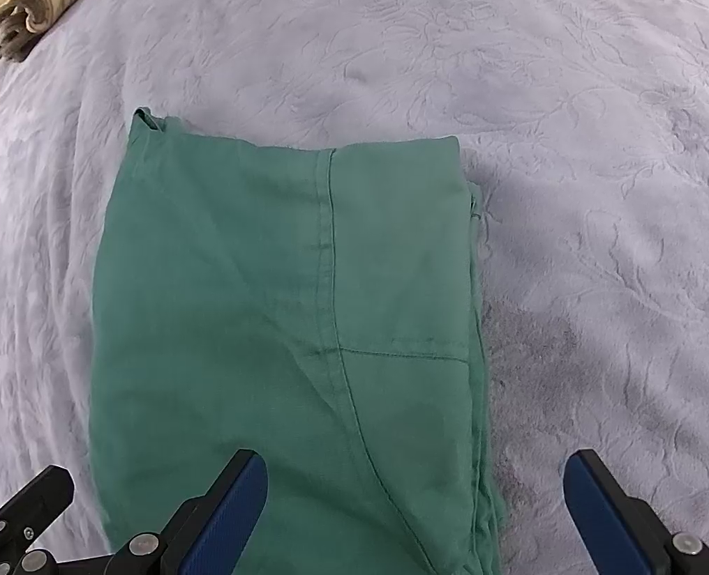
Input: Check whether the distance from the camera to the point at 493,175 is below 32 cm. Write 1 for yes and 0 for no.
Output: 1
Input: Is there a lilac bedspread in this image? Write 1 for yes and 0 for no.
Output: 1
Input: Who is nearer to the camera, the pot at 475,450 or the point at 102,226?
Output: Not visible
